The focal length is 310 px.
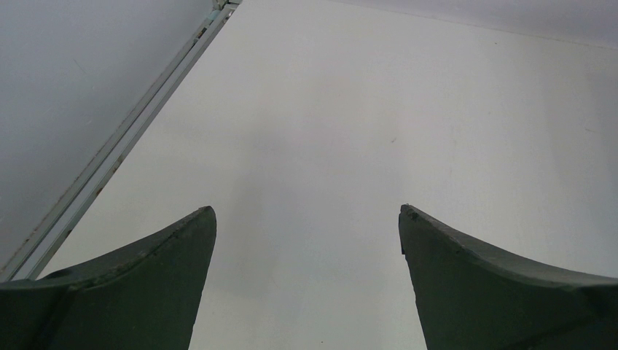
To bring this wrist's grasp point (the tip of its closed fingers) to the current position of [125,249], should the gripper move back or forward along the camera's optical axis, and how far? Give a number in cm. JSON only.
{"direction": "back", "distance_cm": 5.7}

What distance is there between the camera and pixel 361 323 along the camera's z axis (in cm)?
21.7

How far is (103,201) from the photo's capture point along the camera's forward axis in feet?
0.856

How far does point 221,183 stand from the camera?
0.276 meters

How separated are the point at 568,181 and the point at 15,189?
0.500 m

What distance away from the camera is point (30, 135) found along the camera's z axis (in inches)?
10.66

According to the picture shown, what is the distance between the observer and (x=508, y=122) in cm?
33.8

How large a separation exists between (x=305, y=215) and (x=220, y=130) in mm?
125

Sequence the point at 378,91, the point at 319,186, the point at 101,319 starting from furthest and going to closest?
the point at 378,91 > the point at 319,186 > the point at 101,319

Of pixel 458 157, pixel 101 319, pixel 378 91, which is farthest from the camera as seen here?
pixel 378 91

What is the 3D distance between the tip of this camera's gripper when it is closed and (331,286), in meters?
0.105

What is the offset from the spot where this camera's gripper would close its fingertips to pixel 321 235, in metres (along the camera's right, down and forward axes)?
(0.010, 0.030, 0.104)

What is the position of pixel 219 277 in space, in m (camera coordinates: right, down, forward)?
(-0.067, 0.075, 0.231)

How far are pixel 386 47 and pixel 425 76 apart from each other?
68mm

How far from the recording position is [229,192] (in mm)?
272

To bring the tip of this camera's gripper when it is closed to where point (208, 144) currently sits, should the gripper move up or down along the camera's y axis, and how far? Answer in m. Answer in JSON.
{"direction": "up", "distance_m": 0.048}

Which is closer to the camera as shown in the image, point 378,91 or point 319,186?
point 319,186

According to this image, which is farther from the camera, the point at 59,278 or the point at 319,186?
the point at 319,186

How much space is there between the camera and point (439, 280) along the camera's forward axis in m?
0.105

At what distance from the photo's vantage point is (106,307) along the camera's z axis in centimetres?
6.8

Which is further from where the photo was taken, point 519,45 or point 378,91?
point 519,45

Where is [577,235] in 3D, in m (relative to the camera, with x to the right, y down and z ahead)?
(0.227, 0.051, 0.264)

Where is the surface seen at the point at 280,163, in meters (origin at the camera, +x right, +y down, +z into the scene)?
(-0.028, -0.012, 0.292)

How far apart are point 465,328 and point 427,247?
0.104 ft

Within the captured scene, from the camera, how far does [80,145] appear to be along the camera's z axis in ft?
1.037

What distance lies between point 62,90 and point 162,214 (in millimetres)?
160

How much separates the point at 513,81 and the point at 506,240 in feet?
0.737
